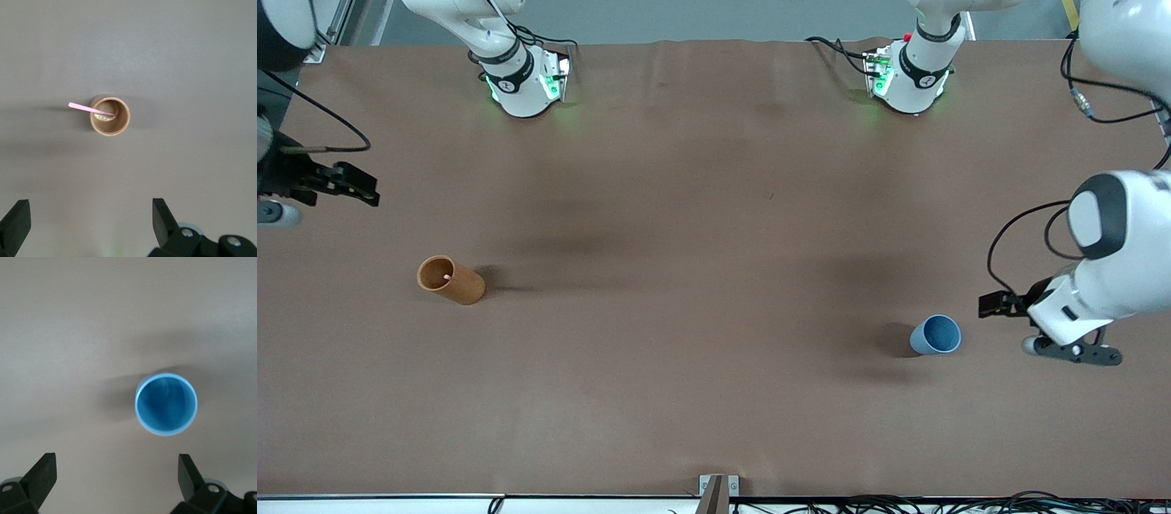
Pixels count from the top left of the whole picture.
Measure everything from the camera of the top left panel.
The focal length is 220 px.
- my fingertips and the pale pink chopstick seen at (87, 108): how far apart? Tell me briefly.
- Estimated at 0.251m.
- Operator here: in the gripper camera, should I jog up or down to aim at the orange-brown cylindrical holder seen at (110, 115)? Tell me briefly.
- Looks like up.
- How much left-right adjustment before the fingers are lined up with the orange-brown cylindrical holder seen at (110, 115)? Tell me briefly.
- Just about 0.028m right.
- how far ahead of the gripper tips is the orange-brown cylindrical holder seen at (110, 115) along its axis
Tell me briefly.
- 0.371m in the pointing direction.
